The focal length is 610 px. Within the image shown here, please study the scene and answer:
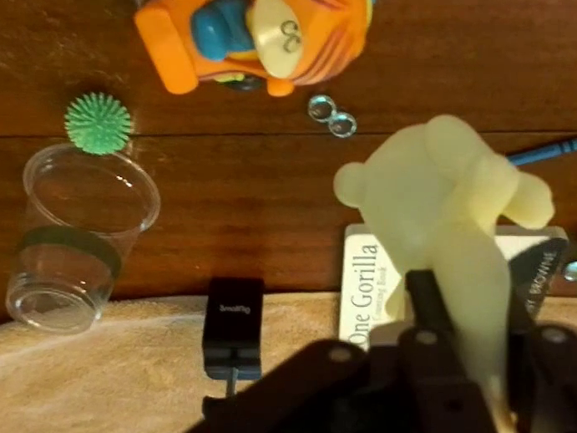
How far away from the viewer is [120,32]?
0.38 meters

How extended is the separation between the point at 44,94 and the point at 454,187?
0.33 meters

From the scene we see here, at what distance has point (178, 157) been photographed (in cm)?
44.7

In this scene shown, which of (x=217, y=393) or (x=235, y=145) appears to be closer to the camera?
(x=235, y=145)

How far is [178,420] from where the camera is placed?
0.73 metres

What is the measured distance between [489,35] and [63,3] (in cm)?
25.0

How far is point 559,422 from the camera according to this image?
0.335 feet

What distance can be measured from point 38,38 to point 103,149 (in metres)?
0.07

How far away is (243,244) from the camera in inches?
20.06

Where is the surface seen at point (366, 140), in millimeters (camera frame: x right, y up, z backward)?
(54, 53, -425)

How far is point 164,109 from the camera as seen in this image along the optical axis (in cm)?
41.8

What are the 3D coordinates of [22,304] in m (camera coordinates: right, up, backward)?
(-0.166, -0.055, -0.401)

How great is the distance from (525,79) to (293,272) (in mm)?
249

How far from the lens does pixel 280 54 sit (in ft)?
1.01

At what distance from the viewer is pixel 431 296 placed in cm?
14.8

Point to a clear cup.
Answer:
(89, 209)

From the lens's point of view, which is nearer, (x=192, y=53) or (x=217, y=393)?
(x=192, y=53)

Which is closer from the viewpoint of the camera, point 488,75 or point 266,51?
point 266,51
